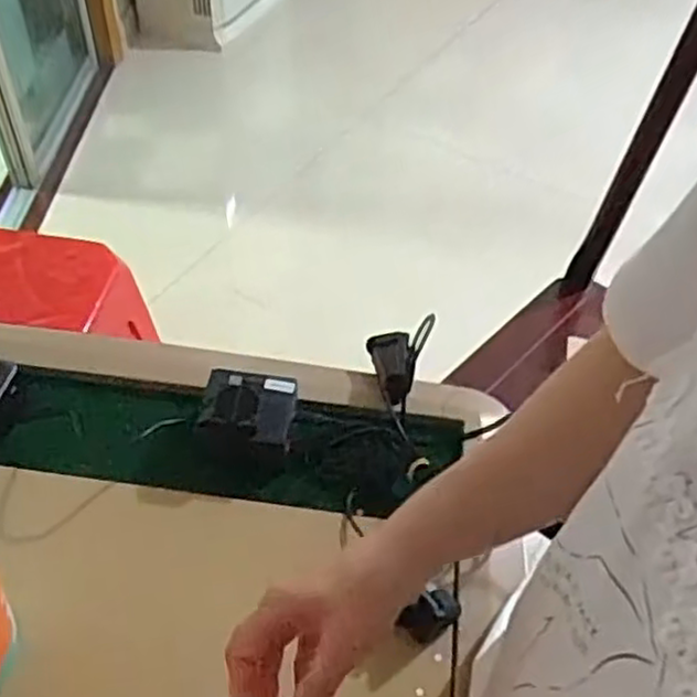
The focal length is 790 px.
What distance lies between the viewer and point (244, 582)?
61.3 centimetres

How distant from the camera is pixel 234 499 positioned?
63.2 centimetres

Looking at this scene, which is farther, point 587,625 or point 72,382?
point 72,382

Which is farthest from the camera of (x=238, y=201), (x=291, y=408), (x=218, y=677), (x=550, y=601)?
(x=238, y=201)

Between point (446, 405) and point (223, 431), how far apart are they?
0.203 m

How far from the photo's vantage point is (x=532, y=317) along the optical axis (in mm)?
1270

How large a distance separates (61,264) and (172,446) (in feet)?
1.719

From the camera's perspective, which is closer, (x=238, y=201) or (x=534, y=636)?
(x=534, y=636)

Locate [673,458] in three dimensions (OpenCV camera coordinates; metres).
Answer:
(0.111, 0.039, 0.288)

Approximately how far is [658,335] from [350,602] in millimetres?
200

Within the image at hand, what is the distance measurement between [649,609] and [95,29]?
245.0 cm

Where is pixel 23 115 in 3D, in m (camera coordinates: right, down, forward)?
(-0.873, -0.619, 2.066)

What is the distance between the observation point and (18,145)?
203.4 centimetres

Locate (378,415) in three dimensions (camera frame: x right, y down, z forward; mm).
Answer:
(23, 59, 683)

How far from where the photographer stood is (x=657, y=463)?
0.964 feet

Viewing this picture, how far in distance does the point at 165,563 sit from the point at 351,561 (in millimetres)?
243

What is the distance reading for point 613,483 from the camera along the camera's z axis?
32.1cm

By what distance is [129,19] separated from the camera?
2538mm

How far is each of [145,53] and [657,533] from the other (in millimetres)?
2623

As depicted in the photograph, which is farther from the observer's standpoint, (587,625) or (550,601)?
(550,601)

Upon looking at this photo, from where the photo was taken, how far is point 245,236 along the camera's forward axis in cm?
207.9

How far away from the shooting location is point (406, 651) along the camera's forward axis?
55.3 cm

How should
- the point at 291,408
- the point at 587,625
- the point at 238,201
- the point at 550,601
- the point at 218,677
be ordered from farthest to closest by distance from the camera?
the point at 238,201 > the point at 291,408 > the point at 218,677 > the point at 550,601 > the point at 587,625
